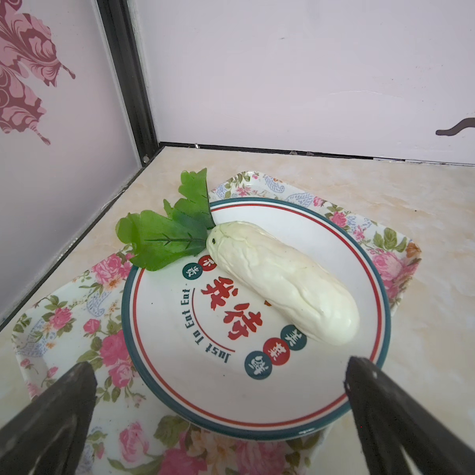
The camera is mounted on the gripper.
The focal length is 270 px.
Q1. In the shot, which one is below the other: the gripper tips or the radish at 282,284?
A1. the gripper tips

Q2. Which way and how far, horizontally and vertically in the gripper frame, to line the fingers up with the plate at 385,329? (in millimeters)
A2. right: 111 millimeters, down: 47 millimeters

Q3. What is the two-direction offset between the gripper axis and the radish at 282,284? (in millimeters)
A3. right: 44 millimeters, down: 23 millimeters

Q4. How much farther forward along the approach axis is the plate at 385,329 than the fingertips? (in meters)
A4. 0.066 meters

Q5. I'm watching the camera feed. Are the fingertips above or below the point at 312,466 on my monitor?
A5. above

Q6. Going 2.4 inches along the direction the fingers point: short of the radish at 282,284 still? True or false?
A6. true

